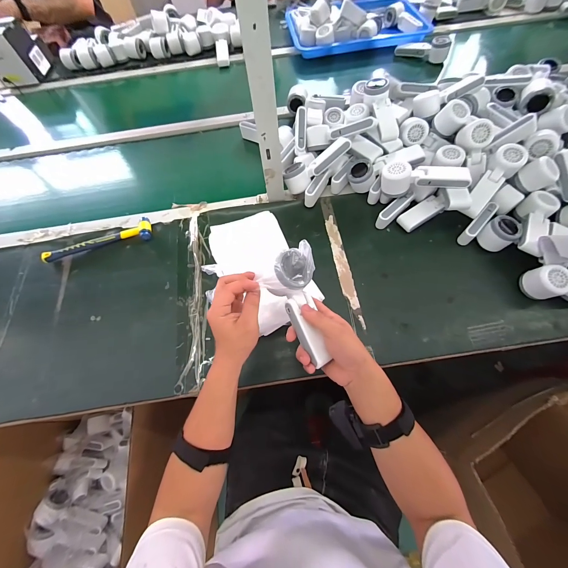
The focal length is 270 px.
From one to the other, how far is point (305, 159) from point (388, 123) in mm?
199

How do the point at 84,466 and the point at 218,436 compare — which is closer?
the point at 218,436

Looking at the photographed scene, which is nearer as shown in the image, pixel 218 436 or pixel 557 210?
pixel 218 436

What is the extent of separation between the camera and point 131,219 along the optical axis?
2.178 feet

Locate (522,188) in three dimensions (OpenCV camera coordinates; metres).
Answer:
(0.507, -0.203, 0.566)

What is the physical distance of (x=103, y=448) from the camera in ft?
2.621

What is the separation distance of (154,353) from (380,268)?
1.611 feet

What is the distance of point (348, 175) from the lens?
619mm

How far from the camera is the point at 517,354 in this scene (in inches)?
45.85

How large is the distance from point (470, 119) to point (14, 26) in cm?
140.4

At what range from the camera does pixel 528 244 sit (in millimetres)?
509

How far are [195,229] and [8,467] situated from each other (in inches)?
29.12

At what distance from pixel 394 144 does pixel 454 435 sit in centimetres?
72.3

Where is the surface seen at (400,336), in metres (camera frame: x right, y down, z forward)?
(0.222, 0.101, 0.510)

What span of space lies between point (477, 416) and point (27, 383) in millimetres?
1014

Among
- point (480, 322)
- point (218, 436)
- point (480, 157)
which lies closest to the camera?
point (218, 436)

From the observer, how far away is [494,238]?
21.27 inches

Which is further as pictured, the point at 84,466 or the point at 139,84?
the point at 139,84

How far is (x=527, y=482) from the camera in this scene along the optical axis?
3.176 ft

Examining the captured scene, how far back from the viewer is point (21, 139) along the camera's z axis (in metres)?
1.458

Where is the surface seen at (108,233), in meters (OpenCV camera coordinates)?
(-0.424, -0.123, 0.645)

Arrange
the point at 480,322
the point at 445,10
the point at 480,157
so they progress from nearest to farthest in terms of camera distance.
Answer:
the point at 480,322
the point at 480,157
the point at 445,10

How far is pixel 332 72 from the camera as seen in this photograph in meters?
0.985
